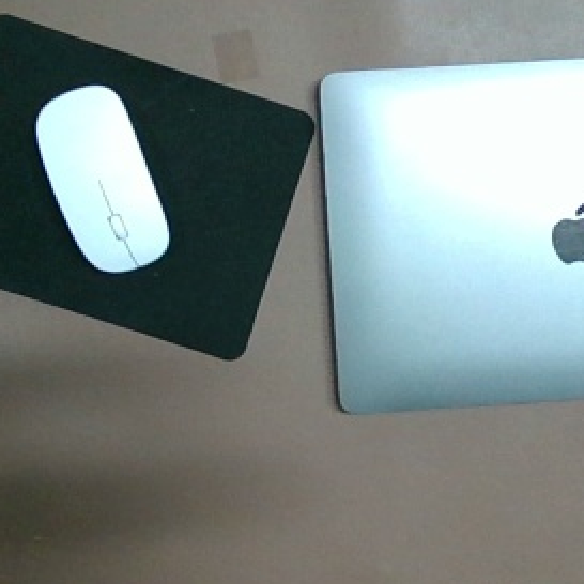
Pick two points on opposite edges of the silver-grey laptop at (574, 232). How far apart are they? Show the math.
Real size ≈ 21.0 cm
Endpoints: (565, 60), (583, 397)
Apparent size = sqrt((583 - 565)^2 + (397 - 60)^2) = 337 px
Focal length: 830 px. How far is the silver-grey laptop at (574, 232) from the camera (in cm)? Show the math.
Depth = focal length * real size / apparent size = 830 * 21.0 / 337 = 51.7 cm
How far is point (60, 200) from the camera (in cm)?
49.0
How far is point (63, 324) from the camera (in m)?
0.522
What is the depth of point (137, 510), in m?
0.540
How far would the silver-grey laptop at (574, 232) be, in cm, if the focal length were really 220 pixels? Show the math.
Depth = focal length * real size / apparent size = 220 * 21.0 / 337 = 13.7 cm
